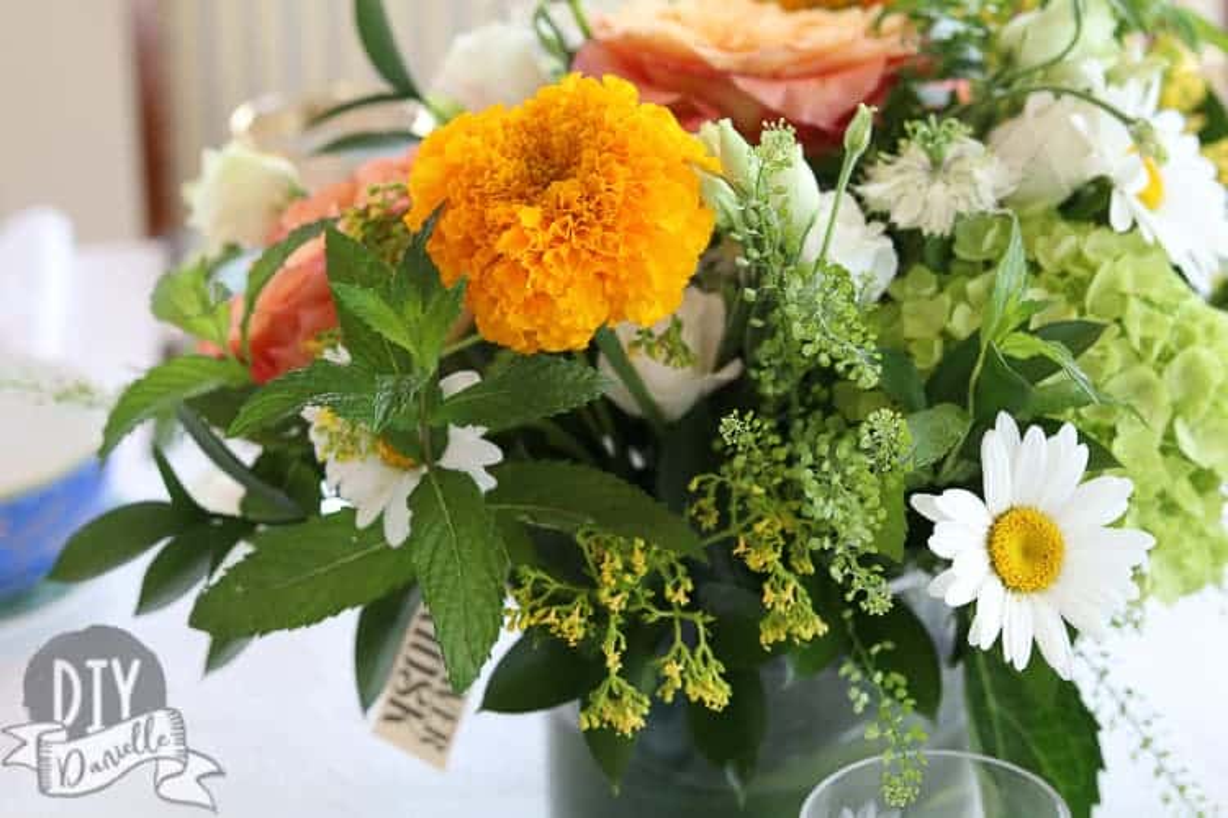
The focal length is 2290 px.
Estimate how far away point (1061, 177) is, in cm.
59.2
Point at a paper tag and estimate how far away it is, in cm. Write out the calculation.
Location: (419, 697)
Endpoints: (418, 607), (423, 759)
Size in pixels = √((423 - 418)² + (759 - 607)²) = 152 px
True size ≈ 4.5 cm
Distance = focal length · true size / size in pixels = 2290 · 4.5 / 152 = 67.8 cm
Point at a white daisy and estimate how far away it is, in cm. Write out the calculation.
Location: (1033, 545)
Endpoints: (1014, 421), (1063, 676)
Size in pixels = √((1063 - 1014)² + (676 - 421)²) = 260 px
True size ≈ 5.9 cm
Distance = focal length · true size / size in pixels = 2290 · 5.9 / 260 = 52.0 cm
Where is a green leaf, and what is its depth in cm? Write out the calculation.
Location: (302, 578)
Endpoints: (192, 614), (416, 522)
Size in pixels = √((416 - 192)² + (614 - 522)²) = 242 px
True size ≈ 5.9 cm
Distance = focal length · true size / size in pixels = 2290 · 5.9 / 242 = 55.8 cm
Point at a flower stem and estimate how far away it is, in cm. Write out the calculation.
Location: (629, 377)
Endpoints: (600, 329), (663, 431)
Size in pixels = √((663 - 600)² + (431 - 329)²) = 120 px
True size ≈ 3.0 cm
Distance = focal length · true size / size in pixels = 2290 · 3.0 / 120 = 57.2 cm
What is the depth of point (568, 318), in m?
0.518
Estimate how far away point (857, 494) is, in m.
0.526
